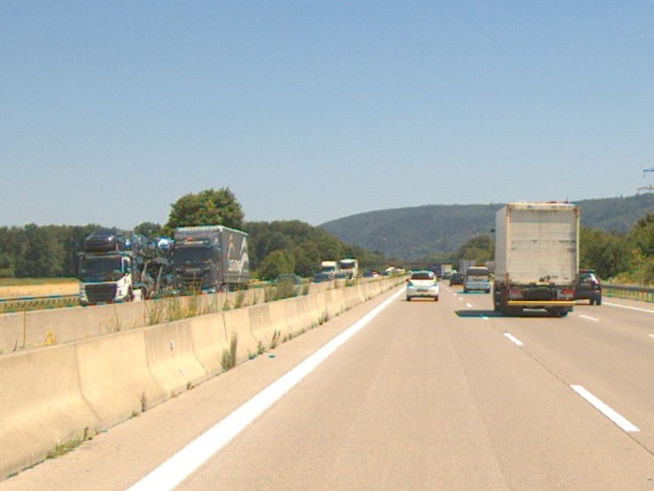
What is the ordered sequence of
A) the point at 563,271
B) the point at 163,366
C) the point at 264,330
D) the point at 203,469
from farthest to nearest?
the point at 563,271
the point at 264,330
the point at 163,366
the point at 203,469

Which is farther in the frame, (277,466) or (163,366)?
(163,366)

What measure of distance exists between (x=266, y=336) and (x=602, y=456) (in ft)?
59.3

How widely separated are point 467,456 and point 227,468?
2054 millimetres

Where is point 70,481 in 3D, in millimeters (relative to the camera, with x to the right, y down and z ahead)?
(-1858, 1638, 11187)

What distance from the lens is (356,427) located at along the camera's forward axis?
49.1 ft

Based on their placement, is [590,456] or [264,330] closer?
[590,456]

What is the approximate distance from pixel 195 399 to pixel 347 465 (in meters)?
6.28

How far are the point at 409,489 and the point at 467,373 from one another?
12.6 meters

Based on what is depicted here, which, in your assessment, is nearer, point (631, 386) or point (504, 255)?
point (631, 386)

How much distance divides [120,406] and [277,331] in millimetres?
17113

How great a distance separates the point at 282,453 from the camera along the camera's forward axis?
12.9 m

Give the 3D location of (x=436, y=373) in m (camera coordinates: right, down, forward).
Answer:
(1.68, 1.87, 23.05)

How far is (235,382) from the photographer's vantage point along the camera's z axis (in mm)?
20964

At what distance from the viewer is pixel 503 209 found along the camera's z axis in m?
54.9

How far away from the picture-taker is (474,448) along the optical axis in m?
13.2

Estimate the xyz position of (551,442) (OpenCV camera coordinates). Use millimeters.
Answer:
(2047, 1717, 13629)

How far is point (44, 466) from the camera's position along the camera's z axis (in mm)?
12027

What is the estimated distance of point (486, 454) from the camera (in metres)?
12.7

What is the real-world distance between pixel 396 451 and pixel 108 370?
3.99m

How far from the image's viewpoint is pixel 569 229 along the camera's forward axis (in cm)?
5123

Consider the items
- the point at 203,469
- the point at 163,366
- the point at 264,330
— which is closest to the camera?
the point at 203,469

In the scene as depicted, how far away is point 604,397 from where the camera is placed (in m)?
18.4
